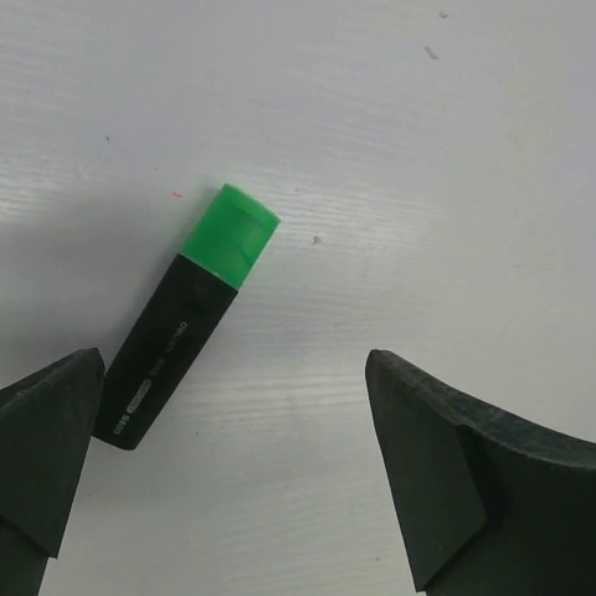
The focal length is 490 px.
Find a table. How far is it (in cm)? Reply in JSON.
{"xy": [473, 149], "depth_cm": 22.9}
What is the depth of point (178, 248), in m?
0.185
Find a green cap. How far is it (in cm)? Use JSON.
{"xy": [231, 234], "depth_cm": 17.9}
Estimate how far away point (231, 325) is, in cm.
19.7
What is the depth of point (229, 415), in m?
0.202
